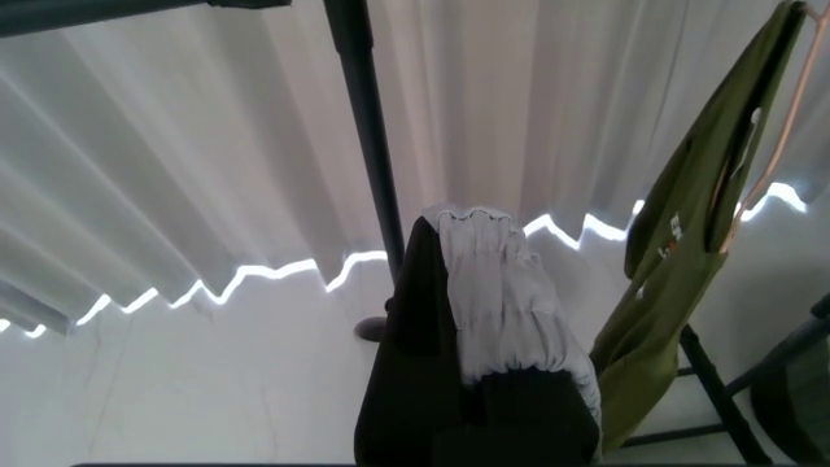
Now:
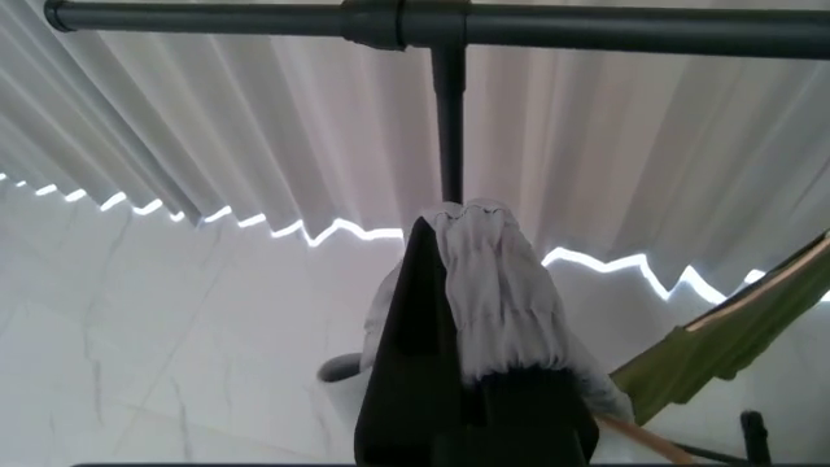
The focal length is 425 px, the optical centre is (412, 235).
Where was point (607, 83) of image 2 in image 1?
[474, 59]
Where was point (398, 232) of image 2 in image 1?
[311, 263]
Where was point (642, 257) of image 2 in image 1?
[547, 217]
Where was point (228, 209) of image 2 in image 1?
[106, 298]
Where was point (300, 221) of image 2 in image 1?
[198, 281]
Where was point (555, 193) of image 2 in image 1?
[454, 179]
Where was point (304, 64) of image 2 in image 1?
[153, 106]
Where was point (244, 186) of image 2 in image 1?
[120, 264]
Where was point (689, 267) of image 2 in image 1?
[587, 215]
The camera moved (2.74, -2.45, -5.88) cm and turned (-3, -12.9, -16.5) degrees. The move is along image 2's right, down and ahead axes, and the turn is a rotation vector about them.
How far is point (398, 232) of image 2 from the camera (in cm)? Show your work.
Match in image 1: (311, 263)
Lens distortion: small
With the camera's turn undone = (311, 263) rotated by (3, 12.9, 16.5) degrees = (407, 225)
Shift in x = 407 − 398 = 9 px, too small to triangulate
Depth by eye ≈ 151.5 cm
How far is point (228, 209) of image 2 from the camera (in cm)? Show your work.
Match in image 1: (106, 298)
Lens distortion: small
With the camera's turn undone = (106, 298) rotated by (3, 12.9, 16.5) degrees = (231, 204)
Shift in y = 204 − 209 = -5 px, too small to triangulate
Depth by eye ≈ 165.4 cm
